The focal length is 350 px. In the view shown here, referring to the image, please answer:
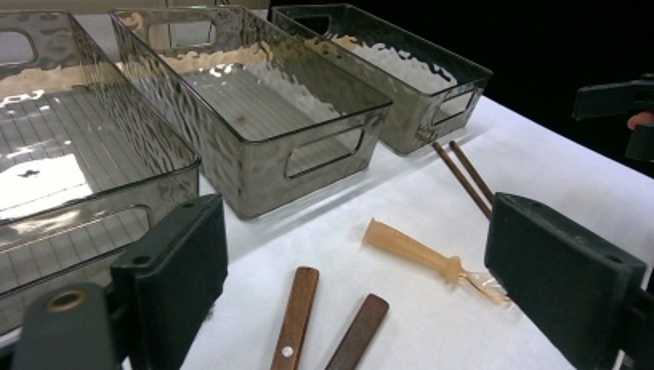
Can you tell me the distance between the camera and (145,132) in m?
0.263

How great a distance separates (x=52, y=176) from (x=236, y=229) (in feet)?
0.487

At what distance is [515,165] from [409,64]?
8.09 inches

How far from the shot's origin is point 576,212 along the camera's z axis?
1.217ft

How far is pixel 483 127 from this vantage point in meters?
0.481

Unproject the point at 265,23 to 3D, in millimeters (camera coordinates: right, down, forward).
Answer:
(-72, -189, 408)

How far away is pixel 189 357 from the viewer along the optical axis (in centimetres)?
19.2

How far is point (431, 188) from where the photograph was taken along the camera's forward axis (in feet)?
1.156

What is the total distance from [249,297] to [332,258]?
6.8 centimetres

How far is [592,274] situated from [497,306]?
0.741 feet

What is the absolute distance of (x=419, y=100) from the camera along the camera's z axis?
0.342 meters

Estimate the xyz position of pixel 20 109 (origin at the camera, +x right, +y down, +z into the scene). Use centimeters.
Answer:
(-28.1, -6.9, 31.9)

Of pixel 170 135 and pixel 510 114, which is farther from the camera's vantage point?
pixel 510 114

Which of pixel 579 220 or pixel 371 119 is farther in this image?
pixel 579 220

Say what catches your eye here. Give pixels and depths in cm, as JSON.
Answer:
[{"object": "wooden handles", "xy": [295, 324], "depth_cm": 20.8}]

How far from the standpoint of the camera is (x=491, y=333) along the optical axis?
238mm

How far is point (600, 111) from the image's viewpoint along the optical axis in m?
0.284

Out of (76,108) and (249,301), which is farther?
(76,108)
